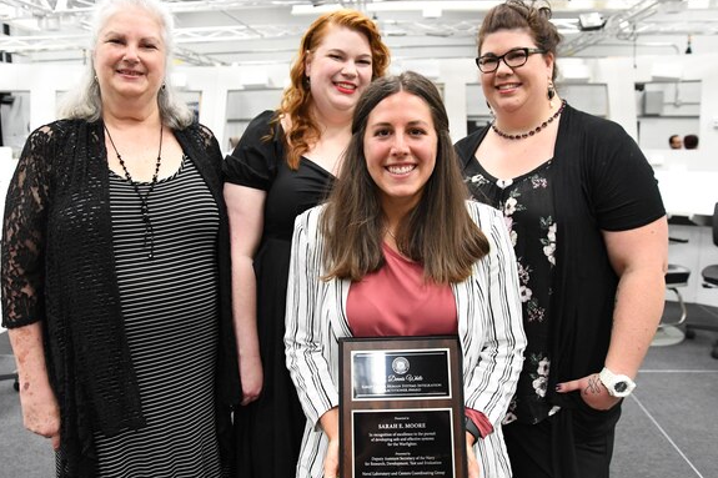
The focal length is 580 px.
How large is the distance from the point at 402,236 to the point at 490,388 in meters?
0.40

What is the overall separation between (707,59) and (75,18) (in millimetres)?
6943

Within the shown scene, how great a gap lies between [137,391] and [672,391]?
12.2ft

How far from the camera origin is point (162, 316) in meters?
1.55

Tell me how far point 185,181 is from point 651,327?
4.24 feet

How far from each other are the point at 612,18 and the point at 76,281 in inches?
296

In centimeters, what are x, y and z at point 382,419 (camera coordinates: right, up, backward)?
(5, -36, -116)

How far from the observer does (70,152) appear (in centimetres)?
151

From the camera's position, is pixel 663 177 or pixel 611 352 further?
pixel 663 177

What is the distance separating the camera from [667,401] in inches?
150

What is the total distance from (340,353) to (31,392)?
2.97 ft

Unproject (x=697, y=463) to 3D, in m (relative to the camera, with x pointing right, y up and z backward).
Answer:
(1.79, -1.19, -3.06)

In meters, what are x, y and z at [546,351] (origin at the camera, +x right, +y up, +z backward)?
(0.48, -0.29, -1.49)

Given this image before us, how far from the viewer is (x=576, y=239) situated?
145cm

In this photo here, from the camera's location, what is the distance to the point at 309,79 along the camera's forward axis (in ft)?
5.72

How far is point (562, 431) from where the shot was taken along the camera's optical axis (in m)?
1.51

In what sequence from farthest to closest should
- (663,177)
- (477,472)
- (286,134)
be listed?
(663,177)
(286,134)
(477,472)

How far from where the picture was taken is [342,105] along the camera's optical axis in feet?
5.45

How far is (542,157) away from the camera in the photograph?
1.51m

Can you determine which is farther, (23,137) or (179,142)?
(23,137)

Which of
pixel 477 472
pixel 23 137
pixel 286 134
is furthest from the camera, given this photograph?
pixel 23 137

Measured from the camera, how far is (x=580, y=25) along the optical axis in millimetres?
6537
